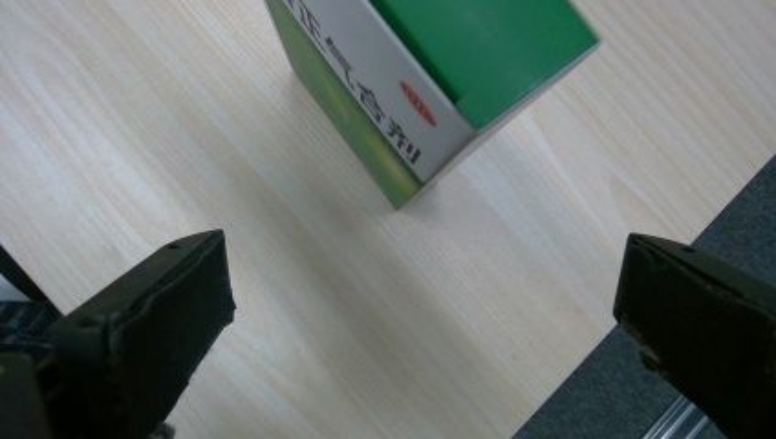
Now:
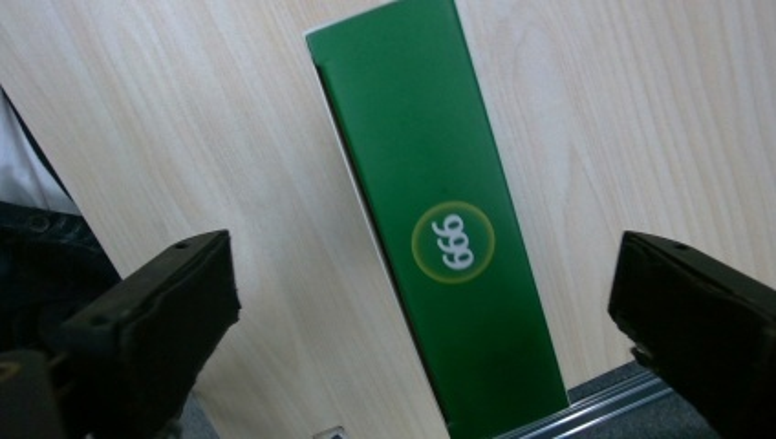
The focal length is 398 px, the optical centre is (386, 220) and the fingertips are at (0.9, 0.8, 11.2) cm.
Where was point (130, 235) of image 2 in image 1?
[78, 271]
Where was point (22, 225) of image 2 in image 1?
out of view
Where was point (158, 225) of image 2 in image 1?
[110, 252]
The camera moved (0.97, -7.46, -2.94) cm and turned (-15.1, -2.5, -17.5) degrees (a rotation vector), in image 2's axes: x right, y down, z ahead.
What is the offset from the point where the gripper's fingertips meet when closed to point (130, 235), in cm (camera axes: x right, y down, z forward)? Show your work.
Same point in image 1: (78, 271)
Lens distortion: small
Corrected for the turn = (78, 271) rotated by (15.1, 2.5, 17.5) degrees = (110, 74)
Shift in y = 74 − 235 = -161 px
Pixels from centre = 74 − 220 = -146 px
Depth = (focal length × move down − pixels from centre × move ahead) ÷ shift = (398 × (-7.46) − (-146) × (-2.94)) ÷ (-161) = (-2969.08 − 429.24) ÷ (-161) = -3398.32 ÷ (-161) = 21.1 cm
Right of the camera = (x − centre x) × depth ÷ focal length = (130 − 386) × 21.1 ÷ 398 = -13.6 cm
Down from the camera = (y − centre y) × depth ÷ focal length = (235 − 220) × 21.1 ÷ 398 = 0.8 cm
From the fingertips = (right, down, depth) − fingertips = (-13.6, 0.8, 21.1) − (0.9, 0.8, 11.2) = (-14.5, 0.0, 9.9) cm
Would the fingertips close on that exact spot? no
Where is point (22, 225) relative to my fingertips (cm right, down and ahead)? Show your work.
Same point in image 1: out of view, so can't triangulate
Depth by eye ≈ 24.5 cm
Right of the camera ≈ -22.6 cm
Down from the camera ≈ 0.4 cm
From the fingertips = (right, down, depth) − fingertips = (-22.6, 0.4, 24.5) − (0.9, 0.8, 11.2) = (-23.5, -0.4, 13.3) cm
Would the fingertips close on that exact spot? no
